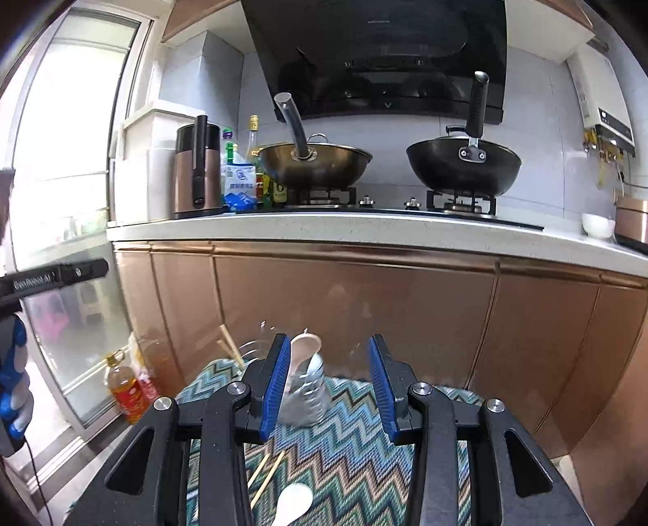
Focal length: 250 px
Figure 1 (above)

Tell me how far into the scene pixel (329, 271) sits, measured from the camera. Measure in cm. Close to 44.7 centimeters.
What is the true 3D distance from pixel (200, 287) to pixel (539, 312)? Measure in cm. ~74.8 centimeters
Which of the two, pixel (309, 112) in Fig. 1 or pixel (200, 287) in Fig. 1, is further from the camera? That's pixel (309, 112) in Fig. 1.
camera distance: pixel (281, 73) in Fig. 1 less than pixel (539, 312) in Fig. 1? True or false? false
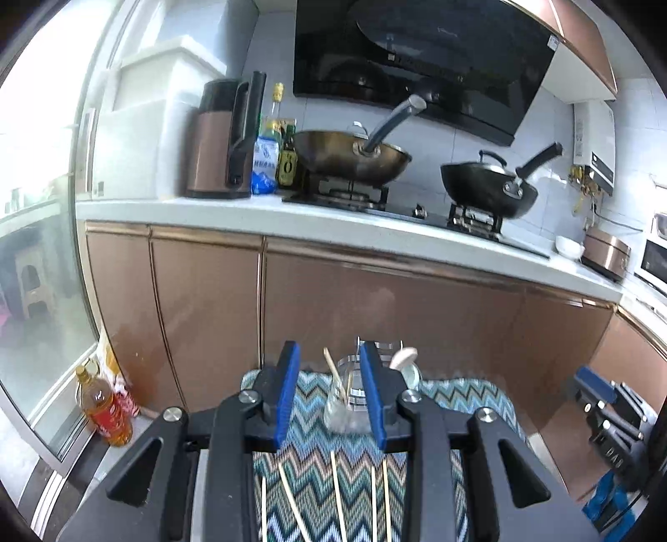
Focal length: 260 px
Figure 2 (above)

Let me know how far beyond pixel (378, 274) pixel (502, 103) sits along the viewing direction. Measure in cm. Around 17.0 centimeters deeper.
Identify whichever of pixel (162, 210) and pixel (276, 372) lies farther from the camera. I think pixel (162, 210).
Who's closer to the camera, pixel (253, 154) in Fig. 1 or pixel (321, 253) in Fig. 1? Pixel (321, 253) in Fig. 1 is closer.
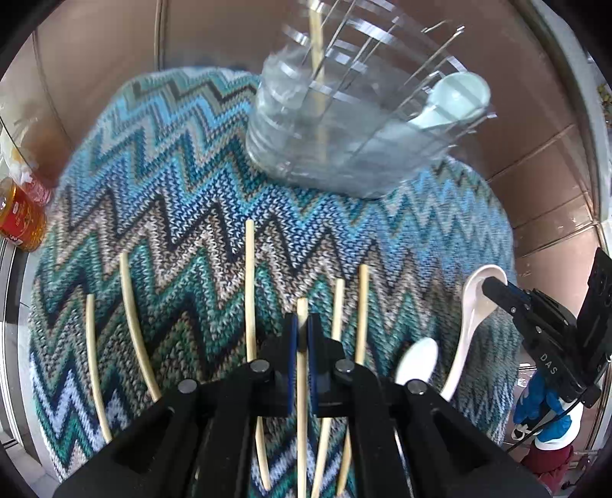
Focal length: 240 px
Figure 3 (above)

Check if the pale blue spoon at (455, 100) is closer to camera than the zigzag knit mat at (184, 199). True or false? true
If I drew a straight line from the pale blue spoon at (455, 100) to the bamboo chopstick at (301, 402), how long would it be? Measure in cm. ~21.0 centimeters
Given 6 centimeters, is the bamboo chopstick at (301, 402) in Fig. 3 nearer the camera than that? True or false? false
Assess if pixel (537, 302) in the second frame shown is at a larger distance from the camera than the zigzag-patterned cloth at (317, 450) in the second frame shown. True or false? true
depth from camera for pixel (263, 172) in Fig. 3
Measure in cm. I'd say 17.1 centimeters.
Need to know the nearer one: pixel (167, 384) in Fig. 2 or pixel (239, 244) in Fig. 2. I'd say pixel (239, 244) in Fig. 2.
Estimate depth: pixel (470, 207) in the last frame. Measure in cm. The depth is 26.4 centimeters.
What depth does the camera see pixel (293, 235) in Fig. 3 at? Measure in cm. Somewhere near 16.8 centimeters.
